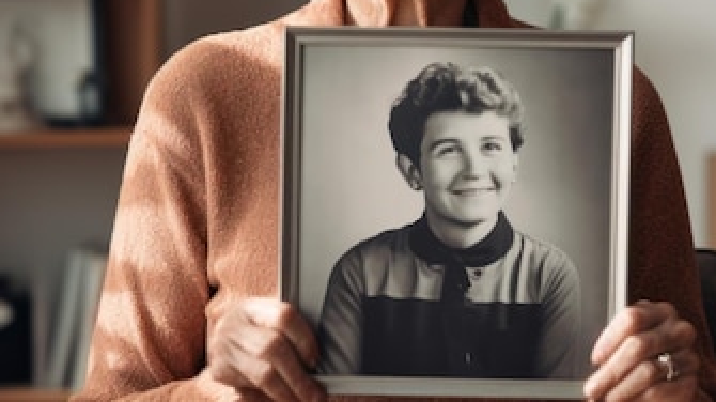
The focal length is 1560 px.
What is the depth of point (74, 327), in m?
3.293
